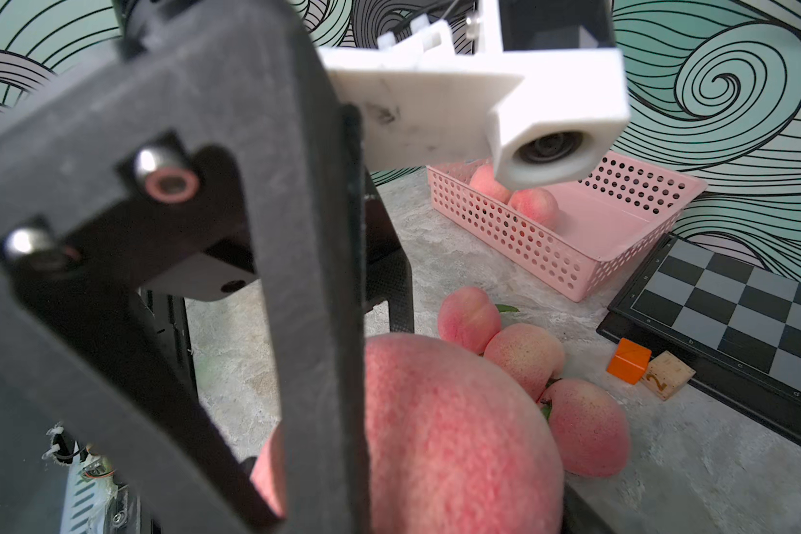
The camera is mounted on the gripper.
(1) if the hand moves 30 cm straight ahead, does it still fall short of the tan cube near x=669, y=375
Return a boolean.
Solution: false
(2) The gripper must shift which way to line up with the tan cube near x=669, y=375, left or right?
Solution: right
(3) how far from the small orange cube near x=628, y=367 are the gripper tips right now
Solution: around 36.0 cm
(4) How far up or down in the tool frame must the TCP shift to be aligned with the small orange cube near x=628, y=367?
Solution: 13.7 cm down
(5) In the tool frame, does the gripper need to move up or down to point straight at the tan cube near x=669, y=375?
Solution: down
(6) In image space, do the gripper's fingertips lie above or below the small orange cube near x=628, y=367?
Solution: below
